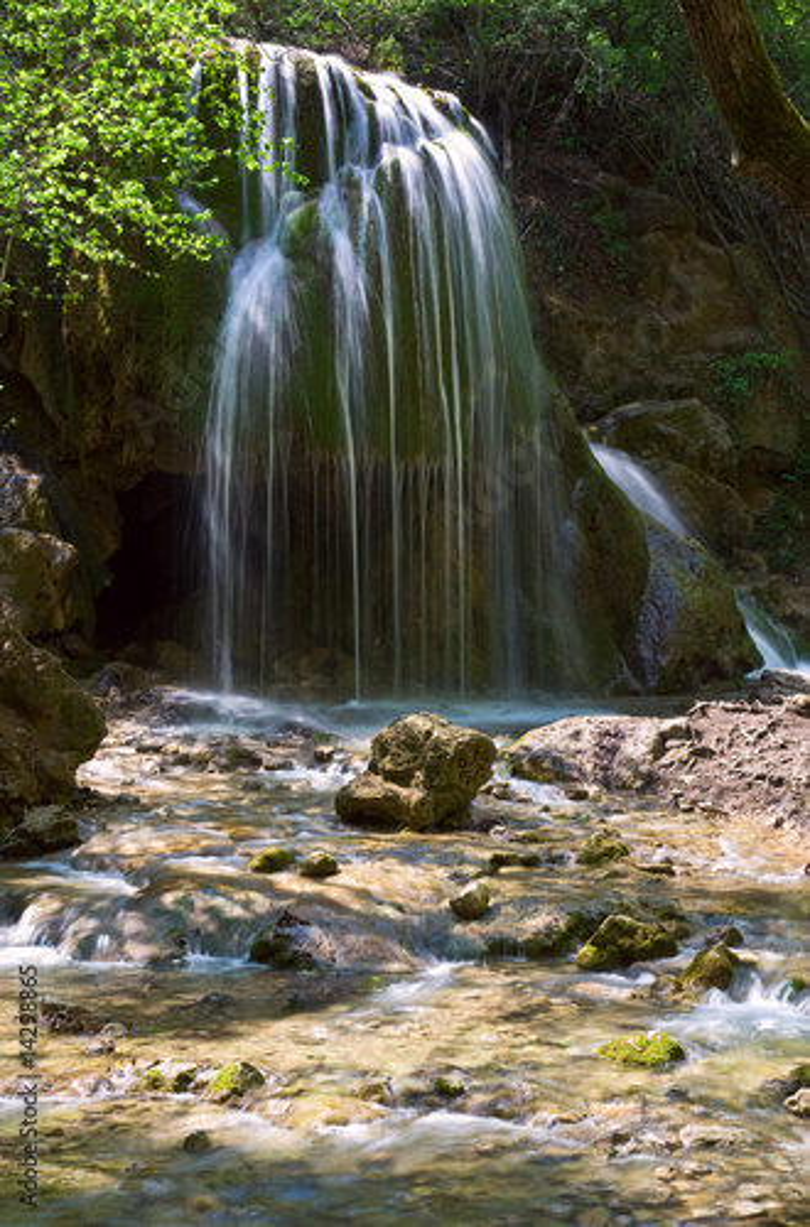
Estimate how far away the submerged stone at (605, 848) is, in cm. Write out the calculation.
Opposite edges: (575, 859), (627, 846)
Physical size ≈ 29.9 cm
Size in pixels = √((627 − 575)² + (859 − 846)²) = 54 px
Focal length ≈ 1060 px
Depth = focal length × physical size ÷ size in pixels = 1060 × 29.9 ÷ 54 = 586.9 cm
